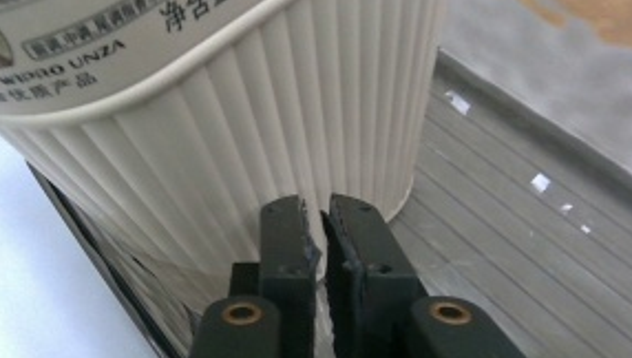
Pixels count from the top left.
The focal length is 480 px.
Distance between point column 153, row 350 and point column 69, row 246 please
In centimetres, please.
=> 5.8 cm
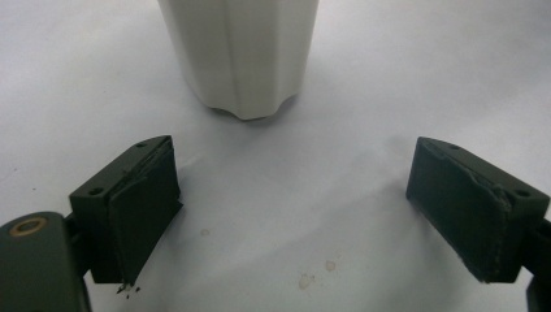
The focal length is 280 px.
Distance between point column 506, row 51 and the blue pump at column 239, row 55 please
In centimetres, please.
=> 13.6 cm
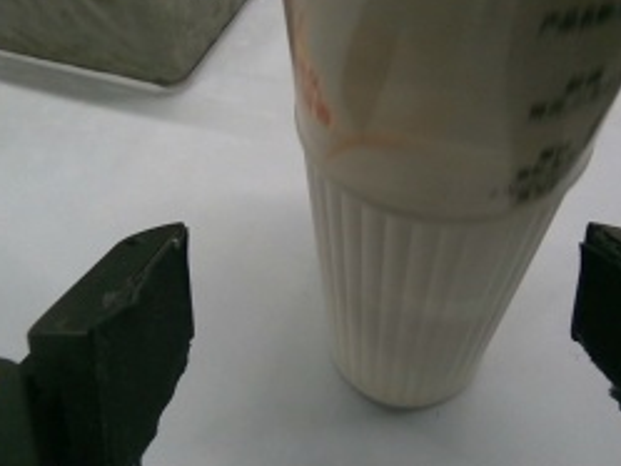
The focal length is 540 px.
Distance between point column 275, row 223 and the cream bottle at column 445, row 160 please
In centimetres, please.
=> 14.4 cm
